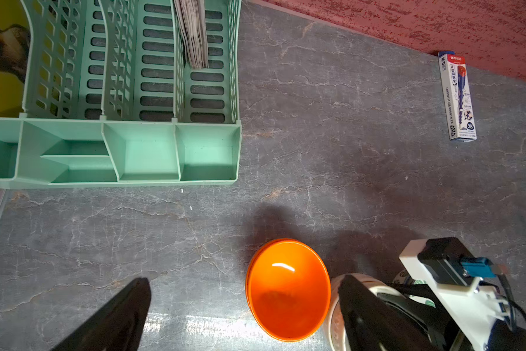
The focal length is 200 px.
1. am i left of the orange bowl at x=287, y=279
yep
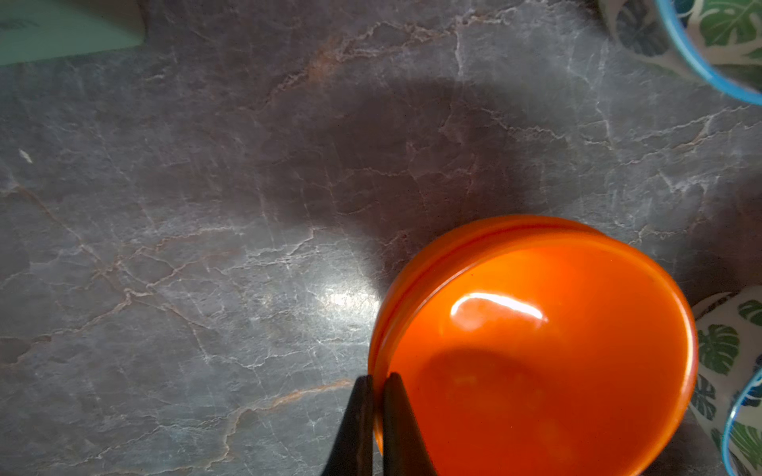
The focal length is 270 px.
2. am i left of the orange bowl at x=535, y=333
yep
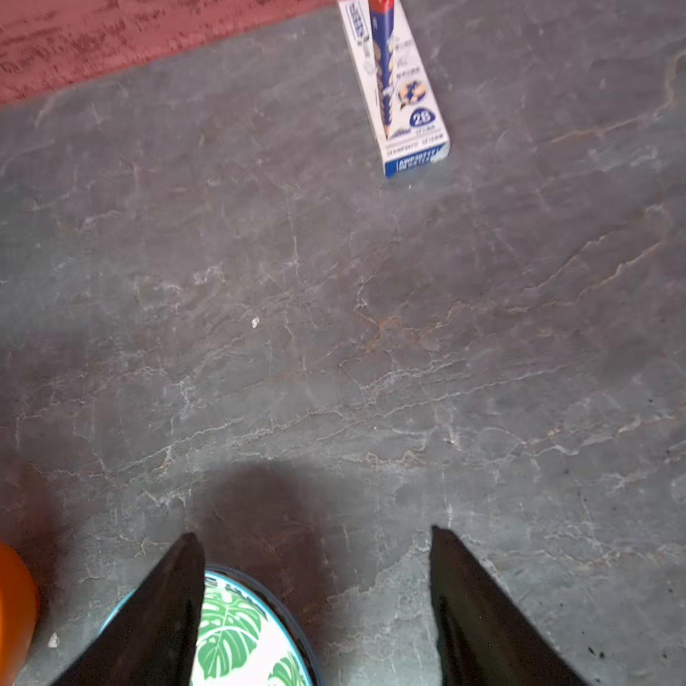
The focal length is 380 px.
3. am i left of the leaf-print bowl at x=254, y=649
nope
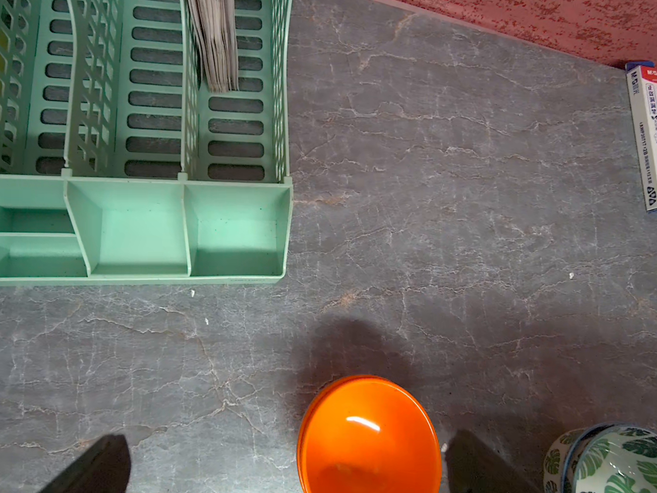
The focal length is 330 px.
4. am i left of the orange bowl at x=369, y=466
yep
